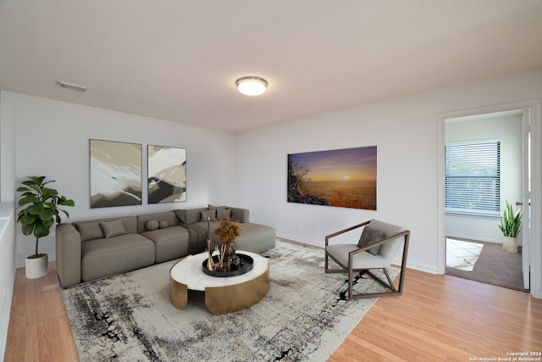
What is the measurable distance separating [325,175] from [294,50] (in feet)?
8.82

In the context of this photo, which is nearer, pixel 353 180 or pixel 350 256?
pixel 350 256

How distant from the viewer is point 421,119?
3.47 m

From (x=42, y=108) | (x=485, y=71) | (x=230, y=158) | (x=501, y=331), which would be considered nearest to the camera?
(x=501, y=331)

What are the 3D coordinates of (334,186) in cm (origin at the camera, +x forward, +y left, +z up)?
(448, -119, -11)

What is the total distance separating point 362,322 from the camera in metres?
2.24

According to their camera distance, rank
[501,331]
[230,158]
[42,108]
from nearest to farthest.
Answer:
[501,331], [42,108], [230,158]

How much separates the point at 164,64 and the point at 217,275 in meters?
2.35

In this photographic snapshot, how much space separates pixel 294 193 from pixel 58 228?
12.7ft

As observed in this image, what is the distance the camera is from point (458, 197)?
5598 mm

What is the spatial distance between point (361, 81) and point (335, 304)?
2.69m

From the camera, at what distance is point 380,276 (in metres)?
3.24

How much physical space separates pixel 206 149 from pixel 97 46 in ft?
11.6

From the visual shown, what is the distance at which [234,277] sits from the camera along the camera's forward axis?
8.27 ft

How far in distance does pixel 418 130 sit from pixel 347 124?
1.14 meters

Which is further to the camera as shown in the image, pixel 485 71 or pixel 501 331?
pixel 485 71

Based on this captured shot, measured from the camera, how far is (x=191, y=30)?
6.59ft

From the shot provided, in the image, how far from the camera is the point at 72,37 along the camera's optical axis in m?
2.09

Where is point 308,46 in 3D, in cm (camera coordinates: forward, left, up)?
(224, -35, 127)

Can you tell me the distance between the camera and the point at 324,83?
123 inches

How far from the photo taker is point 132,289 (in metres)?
2.83

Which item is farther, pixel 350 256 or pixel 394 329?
pixel 350 256

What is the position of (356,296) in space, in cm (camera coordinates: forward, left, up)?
(265, -95, -128)
